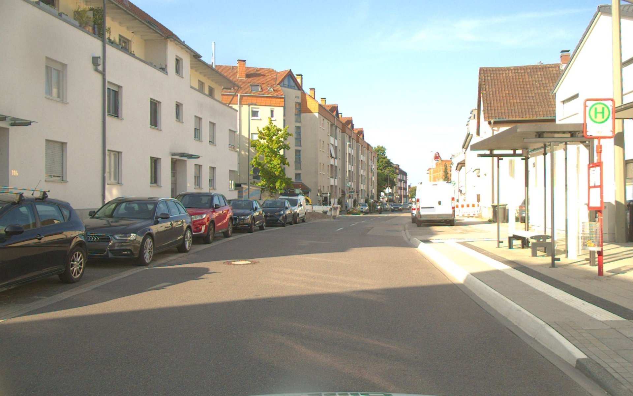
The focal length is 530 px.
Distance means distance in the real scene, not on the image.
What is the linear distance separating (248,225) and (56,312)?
15.3 meters

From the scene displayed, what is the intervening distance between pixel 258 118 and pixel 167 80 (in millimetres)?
33105

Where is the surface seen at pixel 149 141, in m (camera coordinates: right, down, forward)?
(-8.37, -2.46, 25.89)

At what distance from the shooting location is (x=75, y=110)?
2002 cm

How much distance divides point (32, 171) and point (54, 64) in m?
3.90

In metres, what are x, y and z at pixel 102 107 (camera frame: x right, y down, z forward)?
(-9.01, -3.42, 21.86)

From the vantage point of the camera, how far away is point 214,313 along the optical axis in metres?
6.90

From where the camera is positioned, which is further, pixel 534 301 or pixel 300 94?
pixel 300 94

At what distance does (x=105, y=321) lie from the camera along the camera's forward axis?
649cm

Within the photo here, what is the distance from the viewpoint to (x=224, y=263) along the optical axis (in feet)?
40.0

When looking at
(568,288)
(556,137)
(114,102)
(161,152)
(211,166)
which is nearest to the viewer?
(568,288)

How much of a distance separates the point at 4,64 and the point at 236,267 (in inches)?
427

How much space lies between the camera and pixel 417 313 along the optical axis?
22.9 feet

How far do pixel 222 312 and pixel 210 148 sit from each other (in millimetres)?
27994

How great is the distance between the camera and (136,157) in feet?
81.0

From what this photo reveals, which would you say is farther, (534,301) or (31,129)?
(31,129)

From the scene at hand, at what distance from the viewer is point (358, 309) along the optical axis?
7.21 m

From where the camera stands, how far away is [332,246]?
1648 cm

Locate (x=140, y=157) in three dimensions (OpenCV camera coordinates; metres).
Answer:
(-8.52, -1.68, 25.09)

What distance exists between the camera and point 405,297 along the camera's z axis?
26.8ft

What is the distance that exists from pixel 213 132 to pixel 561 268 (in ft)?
92.4

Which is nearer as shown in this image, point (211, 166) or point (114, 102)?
point (114, 102)

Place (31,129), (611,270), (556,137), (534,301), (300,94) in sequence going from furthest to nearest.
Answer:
(300,94) > (31,129) > (556,137) > (611,270) > (534,301)
